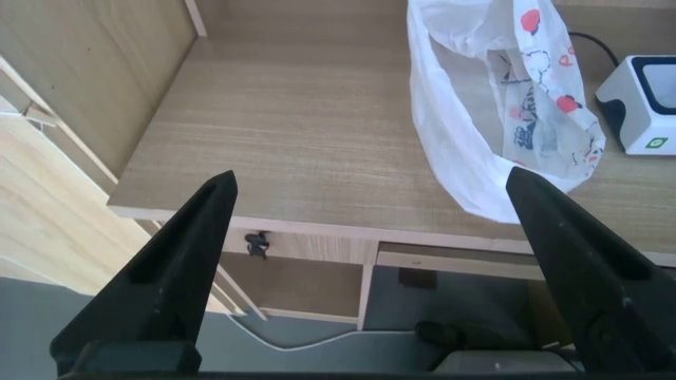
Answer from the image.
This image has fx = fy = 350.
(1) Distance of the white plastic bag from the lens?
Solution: 498 millimetres
